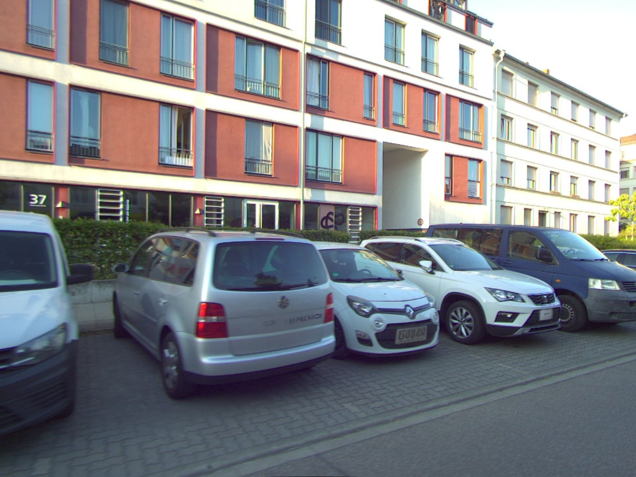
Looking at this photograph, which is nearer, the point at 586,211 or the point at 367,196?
the point at 367,196

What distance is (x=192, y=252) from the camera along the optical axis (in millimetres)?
3684

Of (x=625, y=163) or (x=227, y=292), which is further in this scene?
(x=625, y=163)

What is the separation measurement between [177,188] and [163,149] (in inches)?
62.9

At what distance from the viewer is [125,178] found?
15.0 metres

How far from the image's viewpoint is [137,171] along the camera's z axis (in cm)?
1519

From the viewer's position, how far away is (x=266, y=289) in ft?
12.2

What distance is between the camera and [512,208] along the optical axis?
28027mm

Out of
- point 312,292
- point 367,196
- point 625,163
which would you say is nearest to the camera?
point 312,292

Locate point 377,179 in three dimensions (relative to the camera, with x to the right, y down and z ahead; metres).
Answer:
(3.25, -3.07, 21.35)

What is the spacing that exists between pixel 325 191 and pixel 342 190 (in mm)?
1072

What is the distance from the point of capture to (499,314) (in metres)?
5.72

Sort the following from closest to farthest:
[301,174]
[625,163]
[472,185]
[301,174]
[472,185]
[625,163]

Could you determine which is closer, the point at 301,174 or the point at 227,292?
the point at 227,292

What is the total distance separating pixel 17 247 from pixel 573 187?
39.0m

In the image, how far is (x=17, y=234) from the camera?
4421 mm

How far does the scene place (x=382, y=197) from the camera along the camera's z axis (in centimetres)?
2582

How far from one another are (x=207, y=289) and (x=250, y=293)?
0.39 metres

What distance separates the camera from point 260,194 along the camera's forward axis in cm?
1795

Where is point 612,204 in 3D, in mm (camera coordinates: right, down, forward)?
(22940, -2539, 30611)

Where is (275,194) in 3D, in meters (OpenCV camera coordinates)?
(-1.97, -1.96, 18.23)

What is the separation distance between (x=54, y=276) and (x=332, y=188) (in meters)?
16.7

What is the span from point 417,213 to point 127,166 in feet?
52.6
